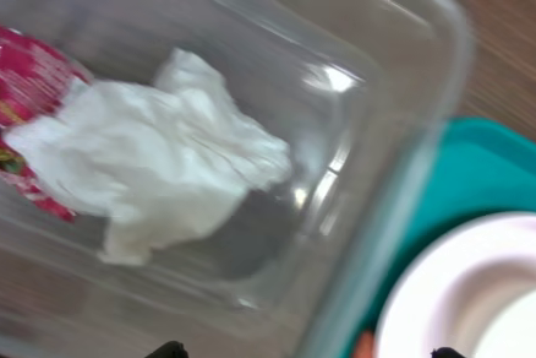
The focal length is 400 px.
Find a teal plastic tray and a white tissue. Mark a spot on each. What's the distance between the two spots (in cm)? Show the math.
Teal plastic tray: pixel (496, 175), depth: about 26.7 cm
White tissue: pixel (151, 157), depth: about 19.4 cm
Difference across the image: about 20.3 cm
Depth difference = 26.7 - 19.4 = 7.3 cm
Total distance = sqrt(difference across the image^2 + depth difference^2) = sqrt(20.3^2 + 7.3^2) = 21.6 cm
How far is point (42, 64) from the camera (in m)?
0.192
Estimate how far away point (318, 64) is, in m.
0.241
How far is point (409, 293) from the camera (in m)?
0.256
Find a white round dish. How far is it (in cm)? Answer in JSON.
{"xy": [512, 253], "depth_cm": 26.9}
